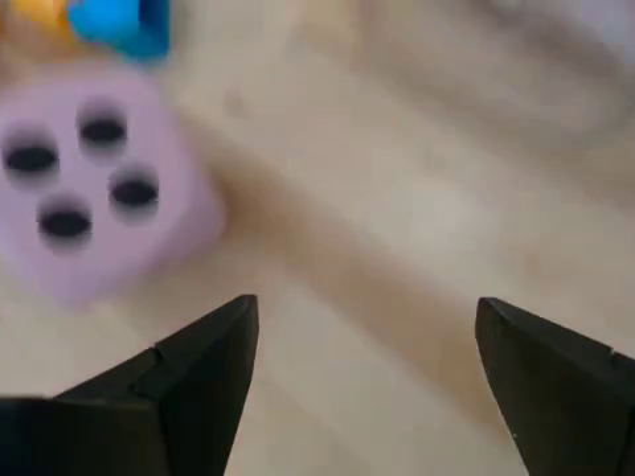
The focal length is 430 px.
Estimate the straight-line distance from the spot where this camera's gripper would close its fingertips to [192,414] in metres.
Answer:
0.053

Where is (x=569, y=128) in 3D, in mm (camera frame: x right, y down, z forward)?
(116, -50, 195)

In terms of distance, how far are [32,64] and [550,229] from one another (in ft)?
1.163

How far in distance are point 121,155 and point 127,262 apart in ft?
0.129

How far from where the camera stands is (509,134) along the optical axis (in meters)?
0.202

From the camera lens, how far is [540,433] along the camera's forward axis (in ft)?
0.257

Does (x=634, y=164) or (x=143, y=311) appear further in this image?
(x=143, y=311)

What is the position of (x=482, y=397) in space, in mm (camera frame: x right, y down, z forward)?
(70, 68, 180)

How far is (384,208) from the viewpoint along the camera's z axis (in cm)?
21.2

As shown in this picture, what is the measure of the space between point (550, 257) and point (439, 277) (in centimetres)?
4.8

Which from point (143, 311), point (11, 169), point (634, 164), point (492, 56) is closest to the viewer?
point (11, 169)

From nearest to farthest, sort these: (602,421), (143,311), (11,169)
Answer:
(602,421), (11,169), (143,311)

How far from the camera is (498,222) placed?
0.639 feet

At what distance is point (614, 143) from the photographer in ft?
0.616

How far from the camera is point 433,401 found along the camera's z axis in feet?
0.609

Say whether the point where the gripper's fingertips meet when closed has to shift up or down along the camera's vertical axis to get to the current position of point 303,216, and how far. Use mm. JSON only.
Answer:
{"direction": "up", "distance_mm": 30}

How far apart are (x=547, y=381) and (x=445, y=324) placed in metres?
0.117

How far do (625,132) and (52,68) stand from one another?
352 mm

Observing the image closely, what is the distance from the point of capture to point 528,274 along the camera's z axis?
0.186 meters

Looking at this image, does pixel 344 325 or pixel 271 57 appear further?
pixel 271 57

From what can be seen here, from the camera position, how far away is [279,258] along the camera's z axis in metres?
0.222

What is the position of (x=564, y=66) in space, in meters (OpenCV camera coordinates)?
(0.117, -0.081, 0.201)

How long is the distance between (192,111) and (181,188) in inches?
4.47

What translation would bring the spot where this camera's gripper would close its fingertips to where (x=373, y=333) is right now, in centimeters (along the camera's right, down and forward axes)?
(1.3, 2.6, 9.1)

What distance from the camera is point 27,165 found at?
0.498 feet

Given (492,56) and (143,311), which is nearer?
(492,56)

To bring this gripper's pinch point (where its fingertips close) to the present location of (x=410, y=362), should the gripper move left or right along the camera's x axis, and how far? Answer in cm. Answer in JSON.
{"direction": "right", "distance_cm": 2.9}
